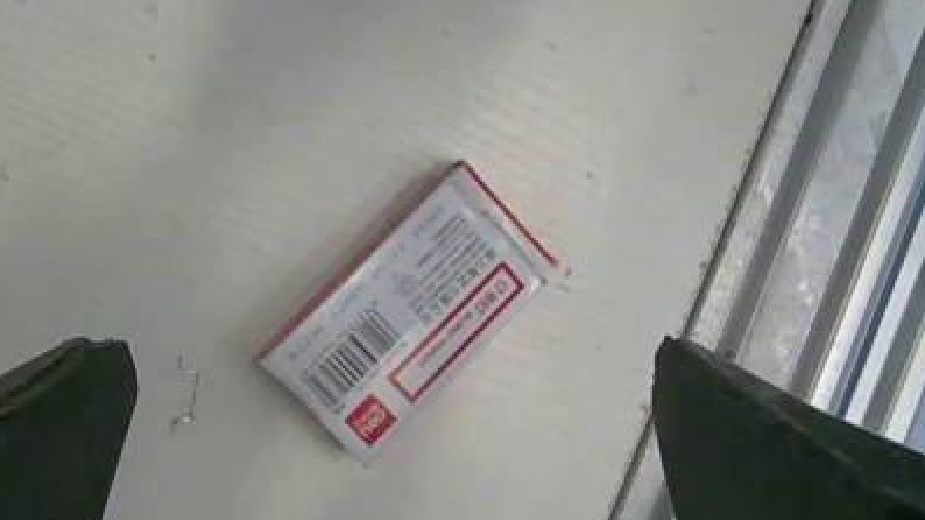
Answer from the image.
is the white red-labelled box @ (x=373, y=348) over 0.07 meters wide no
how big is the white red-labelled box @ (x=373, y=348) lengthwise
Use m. approximately 0.072 meters
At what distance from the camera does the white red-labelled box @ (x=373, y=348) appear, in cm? approximately 23.0 centimeters
